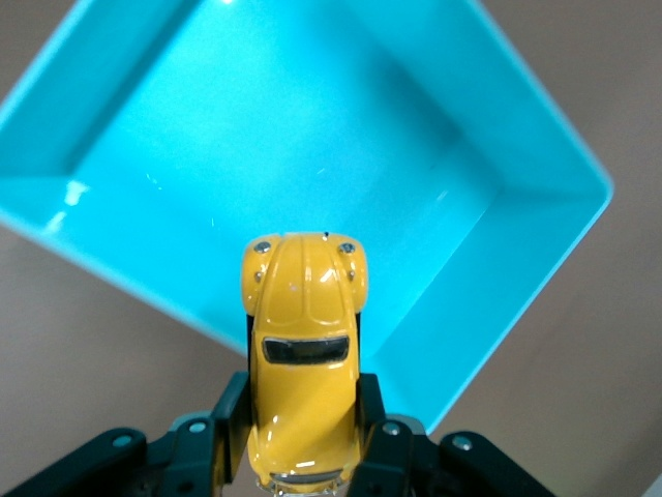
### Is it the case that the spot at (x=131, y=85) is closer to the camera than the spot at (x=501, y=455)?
nope

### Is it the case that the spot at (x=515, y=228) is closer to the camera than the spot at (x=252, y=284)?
nope

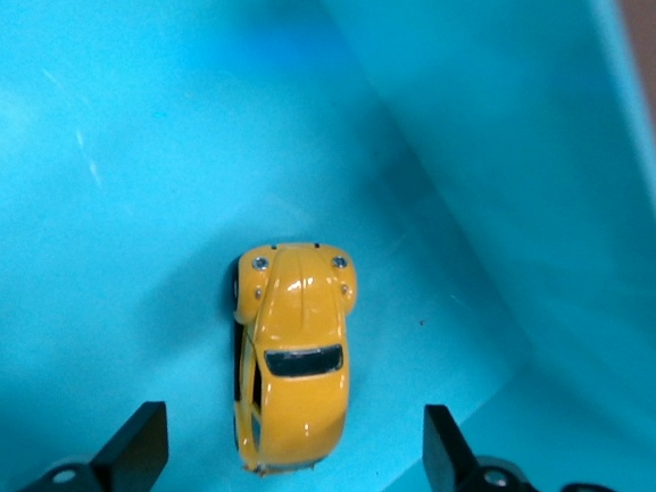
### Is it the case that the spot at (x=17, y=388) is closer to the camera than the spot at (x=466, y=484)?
nope

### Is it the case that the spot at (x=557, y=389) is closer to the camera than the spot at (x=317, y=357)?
nope

